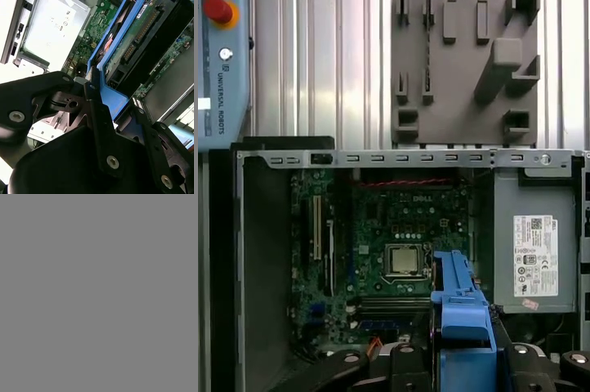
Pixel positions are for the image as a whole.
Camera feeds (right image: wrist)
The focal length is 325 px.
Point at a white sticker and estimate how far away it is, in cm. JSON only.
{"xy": [536, 248], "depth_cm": 30.8}
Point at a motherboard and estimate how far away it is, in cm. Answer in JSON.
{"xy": [396, 245], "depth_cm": 44.0}
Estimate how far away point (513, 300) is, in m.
0.308
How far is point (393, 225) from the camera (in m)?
0.439
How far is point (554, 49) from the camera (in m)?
0.465
